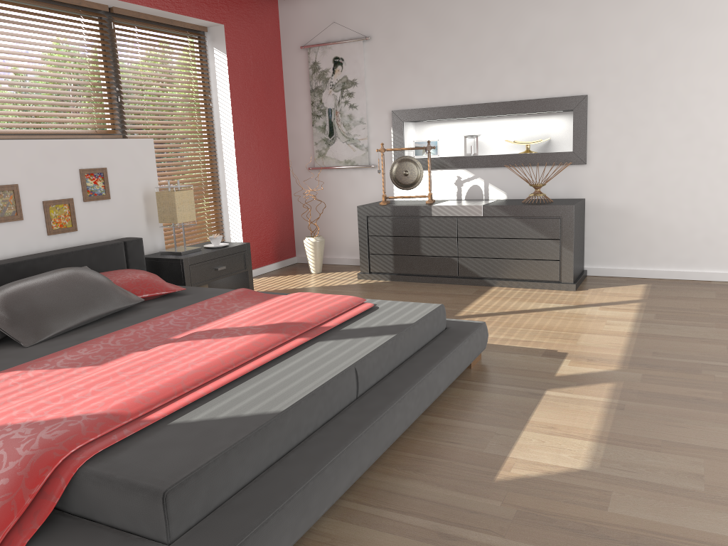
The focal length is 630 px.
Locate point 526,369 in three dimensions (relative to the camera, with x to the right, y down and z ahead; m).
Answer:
(0.76, 0.45, 2.97)

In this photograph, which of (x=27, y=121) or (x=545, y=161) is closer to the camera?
(x=27, y=121)

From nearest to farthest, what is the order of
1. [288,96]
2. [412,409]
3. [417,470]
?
[417,470] → [412,409] → [288,96]

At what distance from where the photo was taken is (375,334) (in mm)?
2569

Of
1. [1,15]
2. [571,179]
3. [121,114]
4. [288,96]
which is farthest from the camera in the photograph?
[288,96]

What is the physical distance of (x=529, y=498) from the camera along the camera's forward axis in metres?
1.89

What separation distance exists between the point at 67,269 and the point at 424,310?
1.76 m

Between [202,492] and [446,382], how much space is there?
1.32m

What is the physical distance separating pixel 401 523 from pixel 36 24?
3715 millimetres

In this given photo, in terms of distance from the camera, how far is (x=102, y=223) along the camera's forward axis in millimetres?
4008

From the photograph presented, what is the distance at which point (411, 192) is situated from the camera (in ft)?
18.0

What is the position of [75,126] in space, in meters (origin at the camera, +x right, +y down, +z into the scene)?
(-1.89, -0.96, 4.13)

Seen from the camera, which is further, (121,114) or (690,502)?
(121,114)

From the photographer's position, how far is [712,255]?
14.8ft

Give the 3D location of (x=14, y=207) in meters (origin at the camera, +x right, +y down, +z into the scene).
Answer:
(-1.93, -0.36, 3.48)

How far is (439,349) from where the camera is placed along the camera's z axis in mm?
2725

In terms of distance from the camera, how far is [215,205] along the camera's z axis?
17.6 ft

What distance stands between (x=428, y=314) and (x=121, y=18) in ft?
10.6

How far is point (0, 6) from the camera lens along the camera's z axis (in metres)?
3.71

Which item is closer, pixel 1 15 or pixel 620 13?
pixel 1 15

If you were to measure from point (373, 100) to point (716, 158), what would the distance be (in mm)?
2706

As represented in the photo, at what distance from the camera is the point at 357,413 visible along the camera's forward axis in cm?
210

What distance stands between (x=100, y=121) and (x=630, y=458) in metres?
3.84
